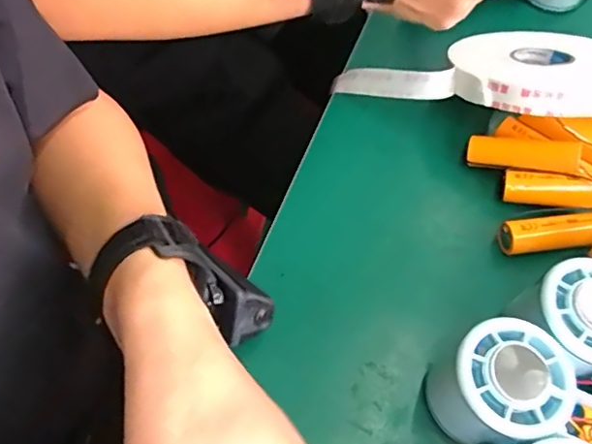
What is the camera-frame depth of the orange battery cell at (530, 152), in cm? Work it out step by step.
Edge pixels: (466, 150), (581, 158)
Actual size parallel to the image plane ≈ 7.9 cm
Apparent size = √((581 − 466)² + (158 − 150)²) = 115 px
Focal length ≈ 550 px
Depth = focal length × actual size / apparent size = 550 × 7.9 / 115 = 37.8 cm
